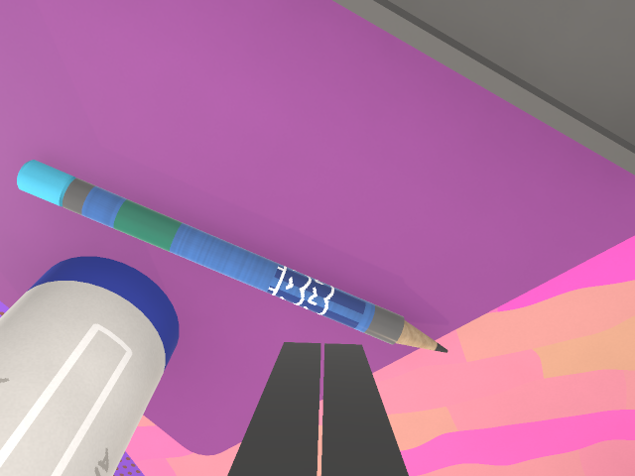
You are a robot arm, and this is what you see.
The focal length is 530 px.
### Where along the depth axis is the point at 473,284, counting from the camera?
The camera is 0.170 meters from the point at 473,284.

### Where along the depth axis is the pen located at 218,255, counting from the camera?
The camera is 0.163 meters from the pen located at 218,255.

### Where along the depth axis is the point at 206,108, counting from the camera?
The camera is 0.150 meters from the point at 206,108.

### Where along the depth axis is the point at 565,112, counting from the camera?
The camera is 0.118 meters from the point at 565,112.

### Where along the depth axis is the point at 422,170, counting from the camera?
The camera is 0.153 meters from the point at 422,170.

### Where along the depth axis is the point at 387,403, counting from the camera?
The camera is 0.201 meters from the point at 387,403.

